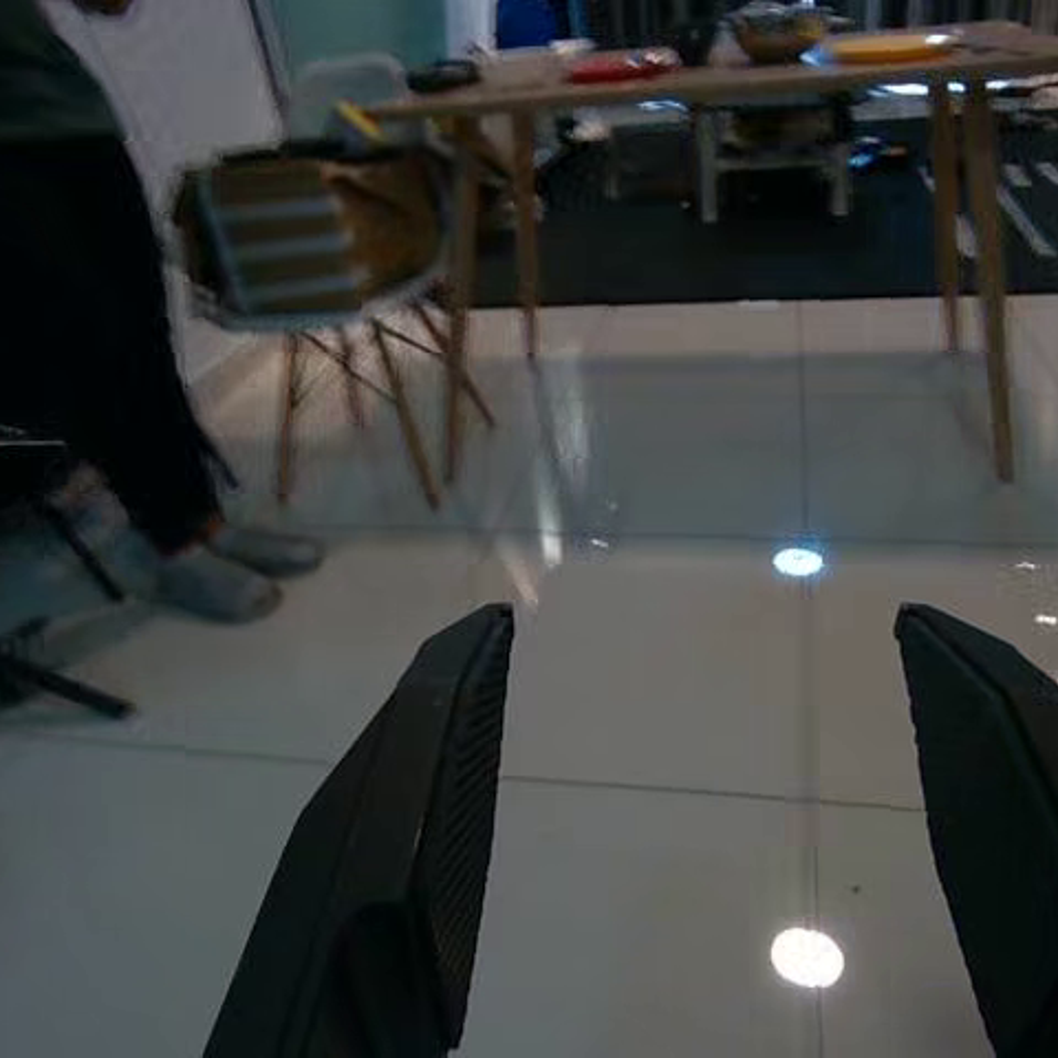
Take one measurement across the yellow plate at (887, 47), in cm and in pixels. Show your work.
Real size: about 17.7 cm
Endpoints: (832, 52), (955, 43)
Size in the image = sqrt((955 - 832)^2 + (52 - 43)^2) = 123 px
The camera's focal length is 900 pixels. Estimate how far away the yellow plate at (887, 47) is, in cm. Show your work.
Depth = focal length * real size / size in the image = 900 * 17.7 / 123 = 129.5 cm
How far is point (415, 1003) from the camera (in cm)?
7.2
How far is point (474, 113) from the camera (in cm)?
135.3
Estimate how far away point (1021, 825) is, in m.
0.077
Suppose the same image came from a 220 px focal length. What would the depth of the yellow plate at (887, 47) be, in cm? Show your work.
Depth = focal length * real size / size in the image = 220 * 17.7 / 123 = 31.7 cm
